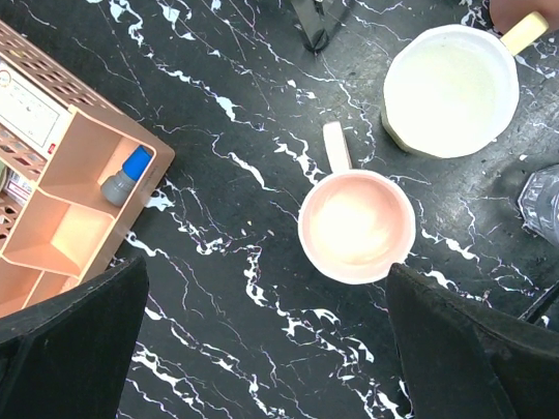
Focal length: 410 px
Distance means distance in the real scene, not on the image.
Going straight from the spot at pixel (231, 202) to the spot at pixel (234, 288) covers 9.1 cm.
Going straight from the spot at pixel (167, 230) to the spot at pixel (202, 318) covers 10.3 cm.
Going straight from the spot at pixel (10, 189) to the spot at pixel (459, 168) covers 46.0 cm.
Of the spot at pixel (459, 168) and the spot at pixel (10, 189), the more remote from the camera is the spot at pixel (10, 189).
The distance from the camera to the spot at pixel (202, 318) is 43.9 cm.
The estimated depth of the spot at pixel (231, 202) from the camera is 41.8 cm.
